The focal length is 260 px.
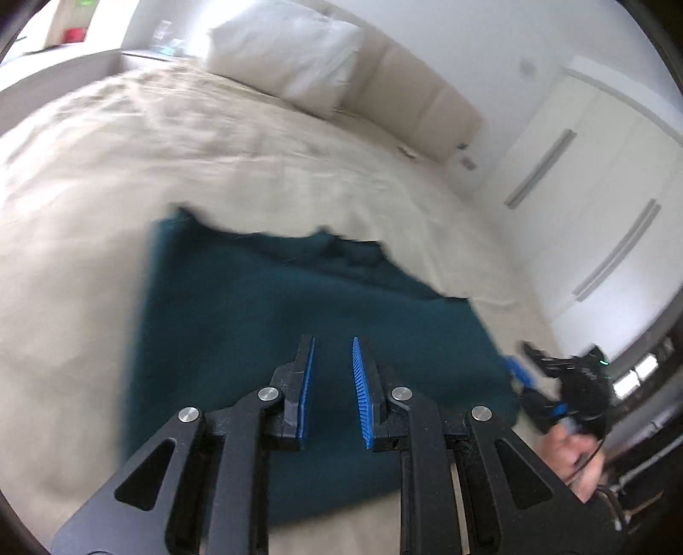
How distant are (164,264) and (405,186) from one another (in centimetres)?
71.8

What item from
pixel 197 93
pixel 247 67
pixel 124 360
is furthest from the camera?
pixel 247 67

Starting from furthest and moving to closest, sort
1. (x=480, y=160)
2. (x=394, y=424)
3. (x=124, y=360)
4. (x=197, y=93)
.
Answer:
(x=480, y=160)
(x=197, y=93)
(x=124, y=360)
(x=394, y=424)

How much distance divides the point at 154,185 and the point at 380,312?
28.0 centimetres

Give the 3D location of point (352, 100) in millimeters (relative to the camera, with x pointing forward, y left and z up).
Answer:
(1412, -119, 1115)

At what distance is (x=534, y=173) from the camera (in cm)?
167.9

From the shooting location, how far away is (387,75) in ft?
4.34

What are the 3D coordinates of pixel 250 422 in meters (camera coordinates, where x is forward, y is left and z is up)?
(0.062, 0.023, -0.040)

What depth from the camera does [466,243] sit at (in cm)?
70.5

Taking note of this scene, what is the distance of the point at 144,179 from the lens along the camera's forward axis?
0.22m

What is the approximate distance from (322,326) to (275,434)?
147 millimetres

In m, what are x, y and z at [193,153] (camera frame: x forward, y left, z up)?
(0.298, 0.192, 0.167)

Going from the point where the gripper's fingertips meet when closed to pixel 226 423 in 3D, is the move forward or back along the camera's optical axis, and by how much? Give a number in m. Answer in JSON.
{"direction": "back", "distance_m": 0.065}

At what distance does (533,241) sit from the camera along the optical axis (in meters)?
1.65

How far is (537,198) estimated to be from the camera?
164.8 centimetres

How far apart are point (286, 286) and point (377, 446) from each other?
16.7 cm

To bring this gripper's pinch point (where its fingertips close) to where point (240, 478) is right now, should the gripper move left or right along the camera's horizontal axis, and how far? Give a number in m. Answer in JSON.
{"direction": "left", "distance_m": 0.020}

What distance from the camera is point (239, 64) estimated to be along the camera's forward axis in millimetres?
667

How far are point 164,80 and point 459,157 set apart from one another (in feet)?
7.36

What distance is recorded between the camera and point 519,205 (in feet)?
5.89

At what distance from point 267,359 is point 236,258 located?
9.3cm

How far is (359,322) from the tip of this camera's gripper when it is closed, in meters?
0.11

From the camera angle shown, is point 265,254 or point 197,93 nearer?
point 265,254

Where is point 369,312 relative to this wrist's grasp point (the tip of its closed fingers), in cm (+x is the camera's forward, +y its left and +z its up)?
(12.4, -3.5, 0.0)

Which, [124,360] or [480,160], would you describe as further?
[480,160]

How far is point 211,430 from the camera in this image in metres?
0.06
